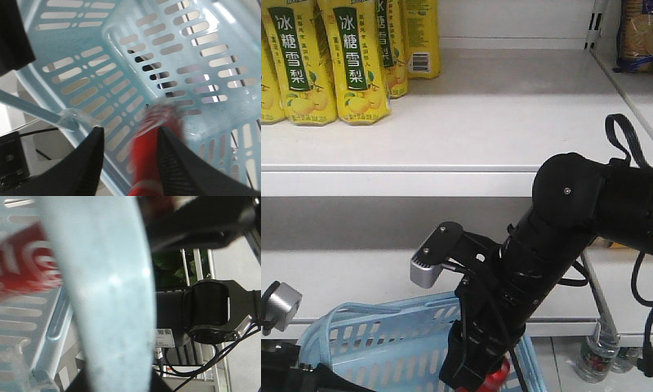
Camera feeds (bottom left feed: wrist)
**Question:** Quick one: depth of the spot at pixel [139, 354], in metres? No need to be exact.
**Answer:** 0.07 metres, roughly.

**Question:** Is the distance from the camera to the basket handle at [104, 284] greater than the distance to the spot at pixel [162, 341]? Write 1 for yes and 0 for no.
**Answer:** 0

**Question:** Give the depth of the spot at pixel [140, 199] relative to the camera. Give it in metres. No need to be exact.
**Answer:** Depth: 0.15 metres.

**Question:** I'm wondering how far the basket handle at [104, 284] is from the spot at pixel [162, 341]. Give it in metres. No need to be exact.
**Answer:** About 0.43 metres.

